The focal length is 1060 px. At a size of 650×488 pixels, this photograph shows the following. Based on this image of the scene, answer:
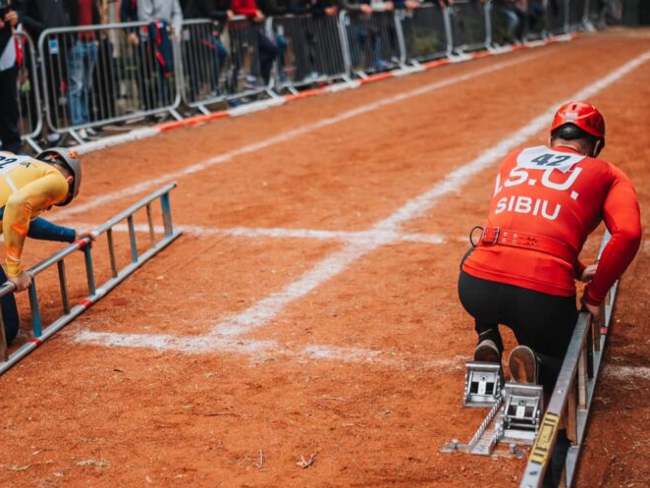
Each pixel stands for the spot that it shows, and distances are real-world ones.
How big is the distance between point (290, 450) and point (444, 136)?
329 inches

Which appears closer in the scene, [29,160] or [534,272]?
[534,272]

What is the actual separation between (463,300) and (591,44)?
23272 millimetres

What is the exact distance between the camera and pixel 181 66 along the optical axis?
1468 centimetres

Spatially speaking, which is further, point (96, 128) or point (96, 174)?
point (96, 128)

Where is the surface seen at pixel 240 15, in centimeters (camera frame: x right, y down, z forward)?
(-126, -338, 1568)

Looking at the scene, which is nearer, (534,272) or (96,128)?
(534,272)

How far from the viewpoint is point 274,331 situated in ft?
20.3

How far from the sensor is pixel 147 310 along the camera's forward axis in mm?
6678

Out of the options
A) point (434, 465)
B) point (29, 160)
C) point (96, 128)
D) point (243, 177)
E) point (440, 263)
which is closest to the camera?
point (434, 465)

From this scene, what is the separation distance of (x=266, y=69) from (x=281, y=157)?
5457 mm

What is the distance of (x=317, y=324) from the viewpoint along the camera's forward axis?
6.27m

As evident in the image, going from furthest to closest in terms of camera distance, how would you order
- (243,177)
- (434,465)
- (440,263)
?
(243,177), (440,263), (434,465)

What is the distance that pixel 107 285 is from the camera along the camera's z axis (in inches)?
280

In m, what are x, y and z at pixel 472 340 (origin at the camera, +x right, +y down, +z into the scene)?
(0.83, 0.54, 5.96)

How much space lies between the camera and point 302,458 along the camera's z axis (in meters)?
4.60

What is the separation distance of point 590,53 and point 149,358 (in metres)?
19.9

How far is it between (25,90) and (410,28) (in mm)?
11015

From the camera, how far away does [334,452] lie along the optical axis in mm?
4654

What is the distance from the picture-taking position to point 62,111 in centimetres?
1291

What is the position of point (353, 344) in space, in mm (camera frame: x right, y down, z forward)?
(162, 563, 5940)

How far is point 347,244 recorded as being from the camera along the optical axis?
796cm

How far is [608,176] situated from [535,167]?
334mm
